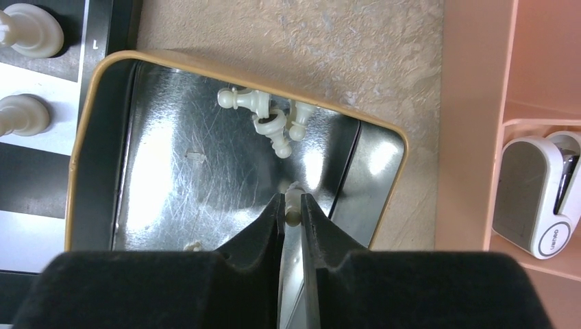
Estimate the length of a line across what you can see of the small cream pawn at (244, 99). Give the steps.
Actual size: about 2.4 cm
Edge pixels: (219, 92), (269, 107)
Size in the image = sqrt((269 - 219)^2 + (107 - 92)^2) = 52 px
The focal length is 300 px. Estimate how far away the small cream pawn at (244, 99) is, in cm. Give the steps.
Distance = focal length * actual size / size in the image = 300 * 2.4 / 52 = 13.8 cm
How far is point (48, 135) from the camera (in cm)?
12.1
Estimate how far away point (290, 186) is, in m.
0.166
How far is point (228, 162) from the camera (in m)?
0.155
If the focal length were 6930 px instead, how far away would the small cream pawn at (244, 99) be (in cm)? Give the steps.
Distance = focal length * actual size / size in the image = 6930 * 2.4 / 52 = 319.8 cm
